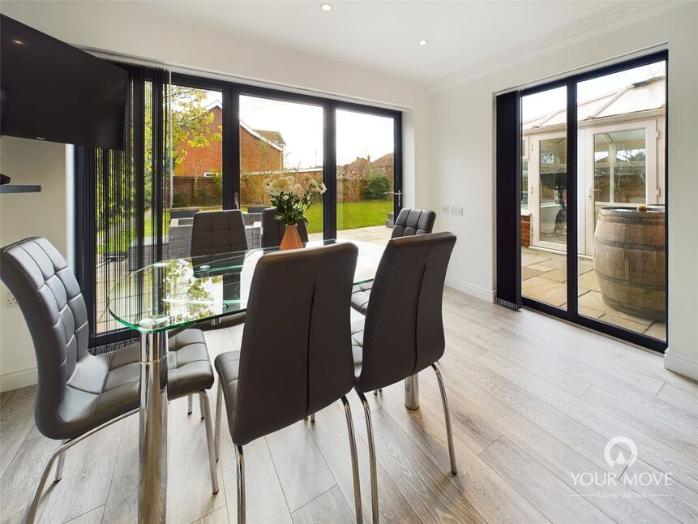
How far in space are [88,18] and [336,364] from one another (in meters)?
2.97

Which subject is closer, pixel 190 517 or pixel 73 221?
pixel 190 517

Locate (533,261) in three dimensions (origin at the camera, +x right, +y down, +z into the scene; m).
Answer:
(1.95, 0.00, 3.62)

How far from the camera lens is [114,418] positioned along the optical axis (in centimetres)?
123

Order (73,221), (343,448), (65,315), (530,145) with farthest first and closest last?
(530,145) > (73,221) > (343,448) > (65,315)

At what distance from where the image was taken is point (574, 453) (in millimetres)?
1621

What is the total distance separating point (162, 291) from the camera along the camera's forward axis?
1.55 meters

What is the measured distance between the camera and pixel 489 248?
12.6 ft

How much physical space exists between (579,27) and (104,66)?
3.55 m

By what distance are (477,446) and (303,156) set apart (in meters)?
3.15

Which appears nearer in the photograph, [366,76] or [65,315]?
[65,315]

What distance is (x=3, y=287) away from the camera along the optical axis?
2176 mm

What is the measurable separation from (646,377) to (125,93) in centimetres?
410

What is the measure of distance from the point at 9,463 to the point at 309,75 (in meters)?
3.51

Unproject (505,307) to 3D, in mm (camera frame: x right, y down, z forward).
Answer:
(1702, 489, 3725)

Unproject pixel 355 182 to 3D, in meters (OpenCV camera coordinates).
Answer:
(0.08, -0.98, 4.20)

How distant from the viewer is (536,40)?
306cm

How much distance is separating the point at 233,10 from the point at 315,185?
1593 mm

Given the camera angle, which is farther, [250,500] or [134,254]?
[134,254]

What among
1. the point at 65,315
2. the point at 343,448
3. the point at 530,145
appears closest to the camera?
the point at 65,315

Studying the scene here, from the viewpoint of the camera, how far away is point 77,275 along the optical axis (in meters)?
2.55

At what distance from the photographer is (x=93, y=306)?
8.57 ft

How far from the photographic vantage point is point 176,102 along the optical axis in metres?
3.02
